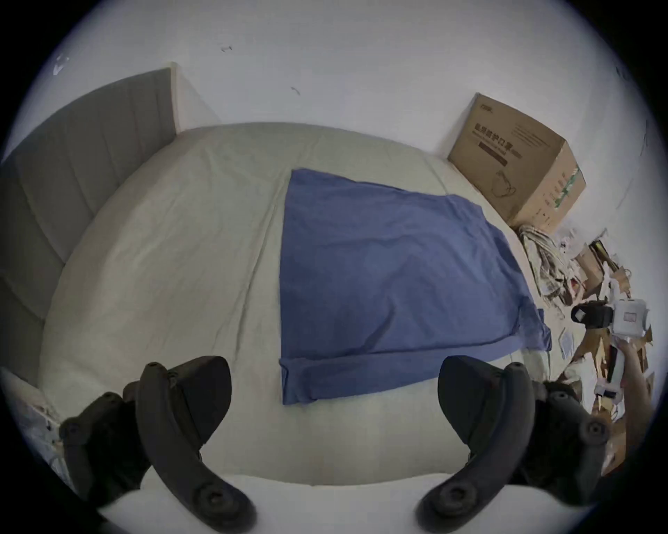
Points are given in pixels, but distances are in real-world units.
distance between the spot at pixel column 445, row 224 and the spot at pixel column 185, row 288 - 56.2 cm
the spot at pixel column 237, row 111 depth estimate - 66.3 cm
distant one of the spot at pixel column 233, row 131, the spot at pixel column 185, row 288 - The spot at pixel column 233, row 131
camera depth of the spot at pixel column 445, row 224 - 44.9 cm
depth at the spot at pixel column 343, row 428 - 17.0 cm
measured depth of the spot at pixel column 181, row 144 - 52.1 cm
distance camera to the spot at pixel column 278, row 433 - 15.5 cm
